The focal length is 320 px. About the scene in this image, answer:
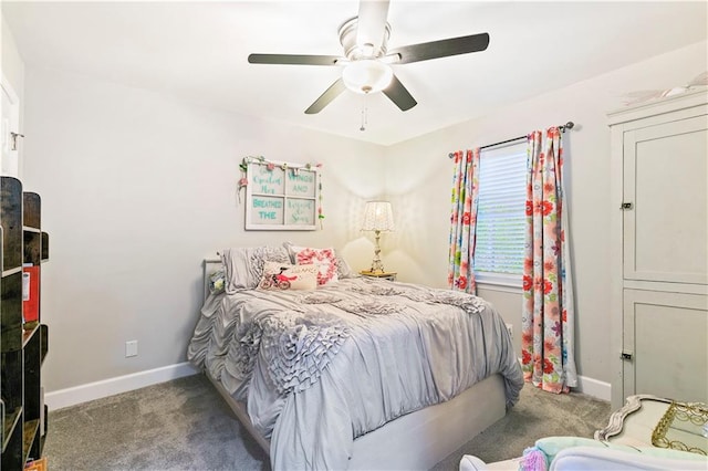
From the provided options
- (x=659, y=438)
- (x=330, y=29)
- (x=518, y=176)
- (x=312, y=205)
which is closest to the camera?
(x=659, y=438)

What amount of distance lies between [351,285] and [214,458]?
1433 millimetres

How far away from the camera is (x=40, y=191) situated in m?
2.20

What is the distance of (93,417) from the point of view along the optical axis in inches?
83.0

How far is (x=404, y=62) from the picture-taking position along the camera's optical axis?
5.73ft

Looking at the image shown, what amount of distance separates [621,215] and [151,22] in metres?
2.95

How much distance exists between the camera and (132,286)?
254cm

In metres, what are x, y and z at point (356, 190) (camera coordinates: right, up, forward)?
(0.03, 0.56, 3.95)

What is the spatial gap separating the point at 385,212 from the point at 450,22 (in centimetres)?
215

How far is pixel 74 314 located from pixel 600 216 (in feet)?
13.1

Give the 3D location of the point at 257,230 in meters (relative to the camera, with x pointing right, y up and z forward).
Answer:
(-0.97, 0.05, 3.16)

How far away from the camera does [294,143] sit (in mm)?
3422

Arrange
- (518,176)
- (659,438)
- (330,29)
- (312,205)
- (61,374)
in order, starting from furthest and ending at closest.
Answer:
(312,205), (518,176), (61,374), (330,29), (659,438)

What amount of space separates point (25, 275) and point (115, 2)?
4.64ft

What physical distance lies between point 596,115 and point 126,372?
417 centimetres

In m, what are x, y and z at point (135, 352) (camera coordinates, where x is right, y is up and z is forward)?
(-1.75, -0.94, 2.54)

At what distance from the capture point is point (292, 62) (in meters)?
1.72

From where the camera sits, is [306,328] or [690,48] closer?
[306,328]

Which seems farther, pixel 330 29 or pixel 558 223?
pixel 558 223

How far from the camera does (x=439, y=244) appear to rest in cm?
352

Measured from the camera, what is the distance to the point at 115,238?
2.47 m

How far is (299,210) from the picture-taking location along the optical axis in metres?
3.44

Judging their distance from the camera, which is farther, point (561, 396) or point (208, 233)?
point (208, 233)
